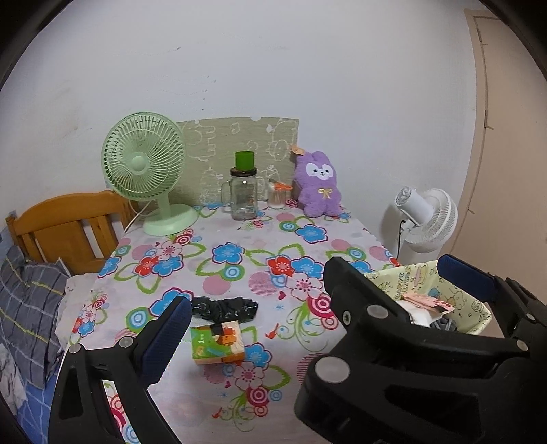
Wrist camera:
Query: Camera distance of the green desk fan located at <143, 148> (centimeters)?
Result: 34.5 cm.
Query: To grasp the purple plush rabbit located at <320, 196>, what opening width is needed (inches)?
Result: 4.6 in.
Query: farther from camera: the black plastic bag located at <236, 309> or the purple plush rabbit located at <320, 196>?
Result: The purple plush rabbit.
